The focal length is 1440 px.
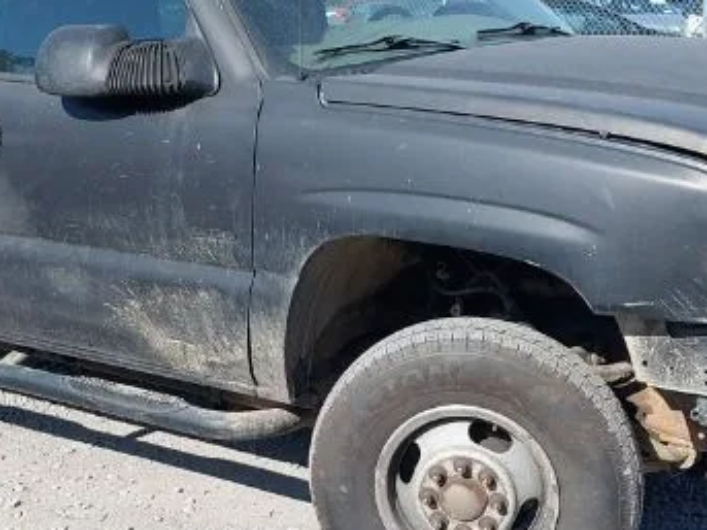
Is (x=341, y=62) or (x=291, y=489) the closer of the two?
(x=341, y=62)

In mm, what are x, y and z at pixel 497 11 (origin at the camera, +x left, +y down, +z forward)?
(-489, -864, 4953)

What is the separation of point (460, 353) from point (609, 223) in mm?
557

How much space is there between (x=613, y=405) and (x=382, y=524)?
732 mm

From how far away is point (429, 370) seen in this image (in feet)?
12.7

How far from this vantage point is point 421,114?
12.6 feet

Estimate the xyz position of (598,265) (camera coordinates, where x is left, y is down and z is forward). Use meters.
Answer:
(-0.60, 0.00, 3.56)

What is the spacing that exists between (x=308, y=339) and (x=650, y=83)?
1.20 meters

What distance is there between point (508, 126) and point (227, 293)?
101 cm

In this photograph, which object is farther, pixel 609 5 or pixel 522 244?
pixel 609 5

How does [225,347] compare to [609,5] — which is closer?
[225,347]

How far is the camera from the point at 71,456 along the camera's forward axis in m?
5.36

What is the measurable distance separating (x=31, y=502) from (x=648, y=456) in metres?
2.14

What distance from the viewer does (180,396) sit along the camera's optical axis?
16.1ft

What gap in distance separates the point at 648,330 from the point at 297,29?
55.5 inches

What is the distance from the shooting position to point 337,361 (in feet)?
14.7

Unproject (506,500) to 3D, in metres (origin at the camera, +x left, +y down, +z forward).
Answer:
(-0.40, 0.63, 3.85)

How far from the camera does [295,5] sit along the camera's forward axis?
4.39m

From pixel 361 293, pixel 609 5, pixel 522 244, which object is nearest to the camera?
pixel 522 244

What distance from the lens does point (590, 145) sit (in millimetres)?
3597

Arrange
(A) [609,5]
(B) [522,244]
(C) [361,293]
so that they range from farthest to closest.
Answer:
(A) [609,5] > (C) [361,293] > (B) [522,244]

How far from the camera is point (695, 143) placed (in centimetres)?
349

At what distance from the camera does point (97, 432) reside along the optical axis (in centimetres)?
562
